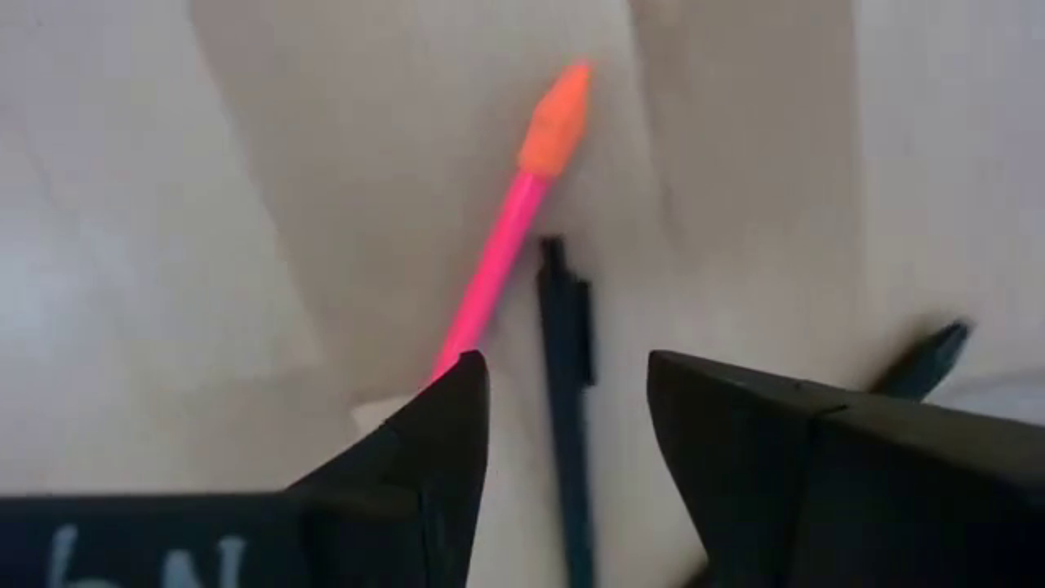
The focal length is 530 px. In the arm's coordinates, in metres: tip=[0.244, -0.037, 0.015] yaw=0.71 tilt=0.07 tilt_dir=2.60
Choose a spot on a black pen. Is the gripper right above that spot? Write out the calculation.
Black pen: pixel (567, 384)
Going straight down, the gripper lands at: (567, 334)
Offset right in the image ≈ 0.001 m
Offset up in the image ≈ -0.014 m
Image right, in the arm's axes = (cos(yaw), sin(yaw)) = (cos(0.71), sin(0.71)) = (0.758, 0.652)
Image up, in the arm's axes = (-sin(yaw), cos(yaw)) = (-0.652, 0.758)
Move = offset right × image right + offset up × image up = 0.001 × (0.758, 0.652) + (-0.014) × (-0.652, 0.758) = (0.010, -0.010) m
Target = tip + move = (0.244, -0.037) + (0.010, -0.010) = (0.254, -0.047) m
Distance to move = √(0.010² + (-0.010)²) = 0.014 m
Lined up (within 0.02 m)? 0.014 < 0.02, so yes
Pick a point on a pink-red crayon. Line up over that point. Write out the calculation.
Pink-red crayon: pixel (498, 260)
Going straight down, the gripper lands at: (567, 334)
Offset right in the image ≈ -0.016 m
Offset up in the image ≈ 0.019 m
Image right, in the arm's axes = (cos(yaw), sin(yaw)) = (cos(0.71), sin(0.71)) = (0.758, 0.652)
Image up, in the arm's axes = (-sin(yaw), cos(yaw)) = (-0.652, 0.758)
Move = offset right × image right + offset up × image up = -0.016 × (0.758, 0.652) + 0.019 × (-0.652, 0.758) = (-0.025, 0.004) m
Target = tip + move = (0.244, -0.037) + (-0.025, 0.004) = (0.219, -0.033) m
Distance to move = √((-0.025)² + 0.004²) = 0.025 m
Already lined up (within 0.02 m)? 0.025 ≥ 0.02, so no
